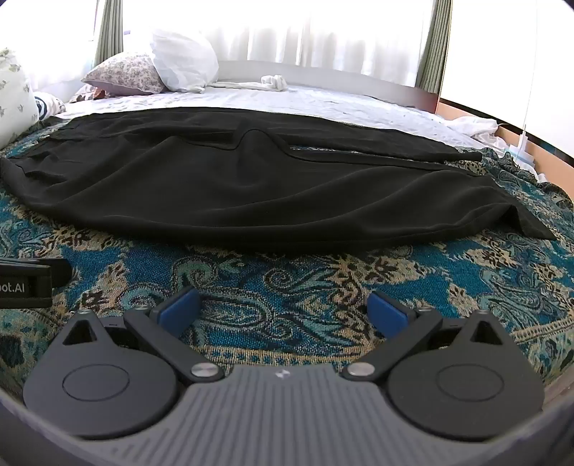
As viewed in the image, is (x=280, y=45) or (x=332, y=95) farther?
(x=280, y=45)

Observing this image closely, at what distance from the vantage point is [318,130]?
0.485m

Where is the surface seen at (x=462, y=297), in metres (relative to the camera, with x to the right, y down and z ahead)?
(0.128, 0.049, 0.158)

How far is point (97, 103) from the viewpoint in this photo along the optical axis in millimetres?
806

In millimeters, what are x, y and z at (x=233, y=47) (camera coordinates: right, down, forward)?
(-322, -1146, 1382)

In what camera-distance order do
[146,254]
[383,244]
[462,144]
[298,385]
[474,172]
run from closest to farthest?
[298,385]
[146,254]
[383,244]
[474,172]
[462,144]

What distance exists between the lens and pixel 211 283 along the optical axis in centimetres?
15.6

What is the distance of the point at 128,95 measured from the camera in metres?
0.922

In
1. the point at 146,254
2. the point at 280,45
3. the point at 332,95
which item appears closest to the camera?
the point at 146,254

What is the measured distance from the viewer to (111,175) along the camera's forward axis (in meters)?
0.225

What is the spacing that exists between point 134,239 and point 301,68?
1.660 meters

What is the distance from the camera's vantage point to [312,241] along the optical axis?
0.592ft

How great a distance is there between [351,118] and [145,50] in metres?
1.053

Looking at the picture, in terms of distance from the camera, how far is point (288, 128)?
47.8cm

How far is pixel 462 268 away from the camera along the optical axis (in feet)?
0.610

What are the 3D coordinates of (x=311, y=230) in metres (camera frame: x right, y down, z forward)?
(0.018, 0.000, 0.180)

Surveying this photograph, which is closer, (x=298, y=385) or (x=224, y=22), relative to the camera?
(x=298, y=385)

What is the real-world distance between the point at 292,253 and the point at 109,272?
12.5 centimetres

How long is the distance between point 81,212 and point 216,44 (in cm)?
169.0

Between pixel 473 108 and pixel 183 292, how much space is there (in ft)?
5.114

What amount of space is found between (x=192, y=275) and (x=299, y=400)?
0.127m

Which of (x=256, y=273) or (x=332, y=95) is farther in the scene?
(x=332, y=95)

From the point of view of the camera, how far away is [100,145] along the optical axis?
317 millimetres
